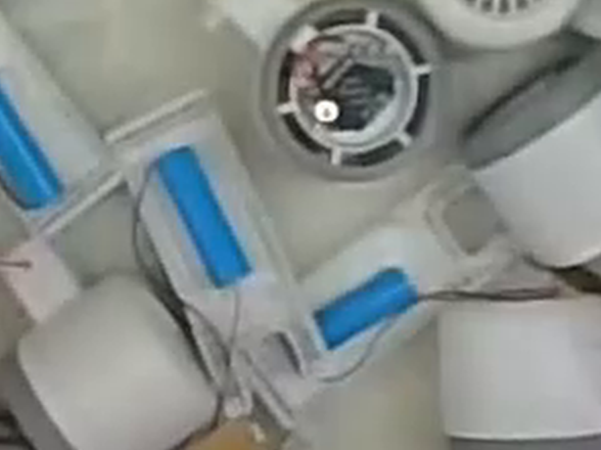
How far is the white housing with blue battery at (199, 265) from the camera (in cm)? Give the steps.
Opposite edges: (136, 120), (289, 428)
Real size ≈ 11.7 cm
Apparent size = √((289 − 136)² + (428 − 120)²) = 344 px
Focal length ≈ 1540 px
Depth = focal length × real size / apparent size = 1540 × 11.7 / 344 = 52.4 cm
